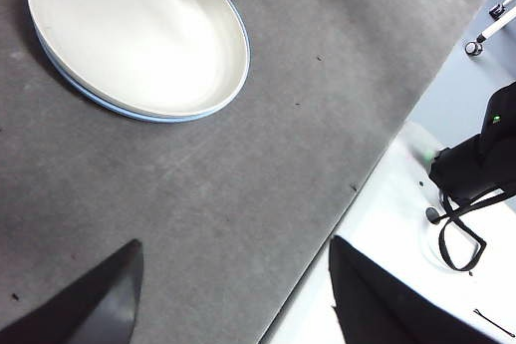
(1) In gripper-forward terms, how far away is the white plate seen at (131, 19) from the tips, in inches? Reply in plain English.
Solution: Depth-wise, along the approach, the white plate seen at (131, 19) lies in front of the fingers by 13.6 inches.
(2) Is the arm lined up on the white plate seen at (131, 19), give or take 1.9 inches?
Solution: no
